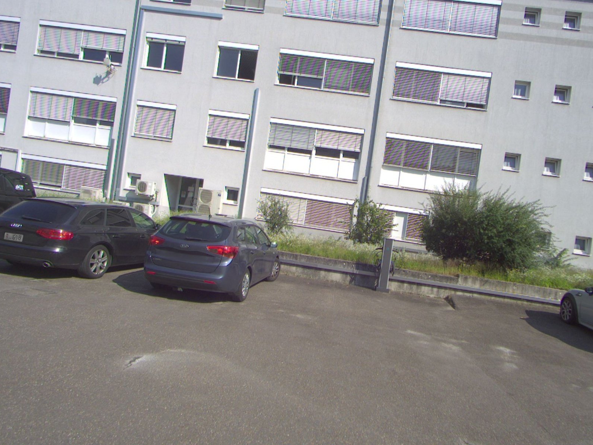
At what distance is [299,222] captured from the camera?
54.1 ft

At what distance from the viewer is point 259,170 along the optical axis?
16698 millimetres

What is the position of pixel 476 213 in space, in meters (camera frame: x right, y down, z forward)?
(5.70, -0.27, 11.24)

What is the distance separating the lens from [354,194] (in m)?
16.2

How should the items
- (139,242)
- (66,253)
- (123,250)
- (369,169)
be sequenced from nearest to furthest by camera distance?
(66,253), (123,250), (139,242), (369,169)

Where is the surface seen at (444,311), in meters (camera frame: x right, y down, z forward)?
(3.54, 2.04, 8.49)

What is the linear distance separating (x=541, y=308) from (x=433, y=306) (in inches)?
138

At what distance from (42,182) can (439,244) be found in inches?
707

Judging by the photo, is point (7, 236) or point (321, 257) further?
point (321, 257)

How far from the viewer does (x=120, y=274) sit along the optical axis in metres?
7.97

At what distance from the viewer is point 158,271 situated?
6181mm

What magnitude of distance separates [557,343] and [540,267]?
4646 millimetres

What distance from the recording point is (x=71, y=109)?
17937 millimetres

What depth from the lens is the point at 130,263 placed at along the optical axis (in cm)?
823

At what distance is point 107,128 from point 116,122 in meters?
0.62

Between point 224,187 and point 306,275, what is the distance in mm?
7631

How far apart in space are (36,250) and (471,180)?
15416mm

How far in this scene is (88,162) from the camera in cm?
1770

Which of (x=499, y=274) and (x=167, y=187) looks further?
(x=167, y=187)

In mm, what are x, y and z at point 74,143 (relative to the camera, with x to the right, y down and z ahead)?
(-10428, -3563, 17977)

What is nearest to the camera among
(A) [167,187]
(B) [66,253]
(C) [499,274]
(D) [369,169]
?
(B) [66,253]

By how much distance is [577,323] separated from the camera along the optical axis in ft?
26.9

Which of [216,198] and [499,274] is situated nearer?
[499,274]
